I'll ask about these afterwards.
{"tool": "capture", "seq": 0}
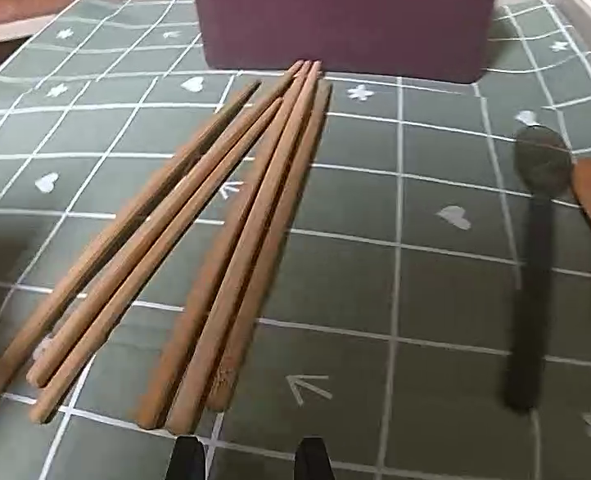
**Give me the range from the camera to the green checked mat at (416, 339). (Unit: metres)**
The camera is 0.165m from the green checked mat at (416, 339).

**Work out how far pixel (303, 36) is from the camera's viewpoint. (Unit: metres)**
Looks like 0.295m.

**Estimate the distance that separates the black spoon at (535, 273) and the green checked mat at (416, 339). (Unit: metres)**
It comes to 0.062m.

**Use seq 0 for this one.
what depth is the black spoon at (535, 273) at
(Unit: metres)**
The black spoon at (535, 273) sits about 0.186m away.

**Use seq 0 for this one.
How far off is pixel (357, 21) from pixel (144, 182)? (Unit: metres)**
Straight line: 0.159m.

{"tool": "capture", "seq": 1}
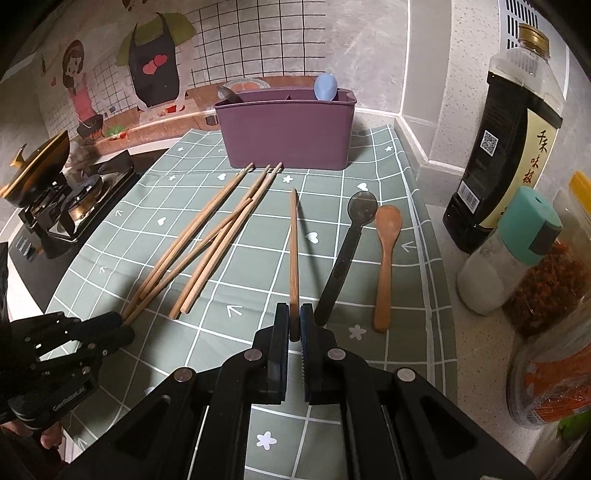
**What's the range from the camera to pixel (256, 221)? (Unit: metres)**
Maybe 0.247m.

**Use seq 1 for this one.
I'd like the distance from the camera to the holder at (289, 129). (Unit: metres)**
I'd say 0.266m.

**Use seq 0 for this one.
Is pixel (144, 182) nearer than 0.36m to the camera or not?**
Yes.

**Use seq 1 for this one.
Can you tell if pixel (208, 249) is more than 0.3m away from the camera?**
No.

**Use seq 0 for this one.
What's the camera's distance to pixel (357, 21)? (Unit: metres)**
Its depth is about 0.283m.

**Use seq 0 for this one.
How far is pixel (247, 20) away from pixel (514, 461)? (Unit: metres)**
Somewhere around 0.274m.

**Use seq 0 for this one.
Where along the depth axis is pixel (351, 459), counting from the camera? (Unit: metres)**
0.135m.

